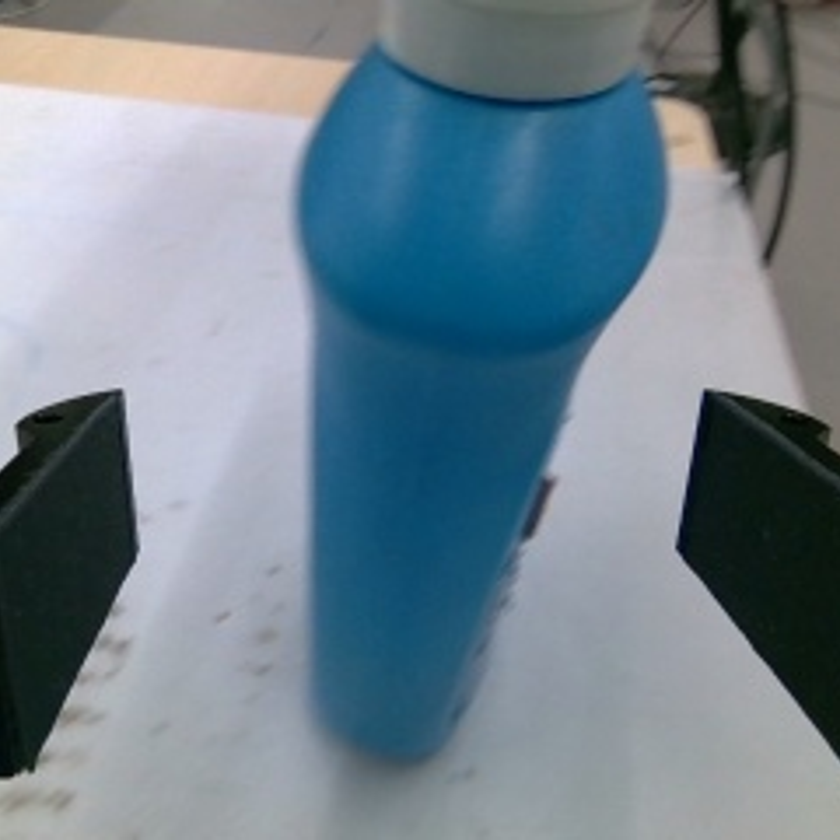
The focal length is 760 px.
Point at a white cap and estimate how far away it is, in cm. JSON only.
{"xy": [495, 47], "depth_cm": 8.6}
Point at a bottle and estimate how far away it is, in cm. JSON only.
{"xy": [481, 197], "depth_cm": 9.0}
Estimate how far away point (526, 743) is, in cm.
20.8
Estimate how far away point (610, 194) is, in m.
0.093
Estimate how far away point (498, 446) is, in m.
0.110
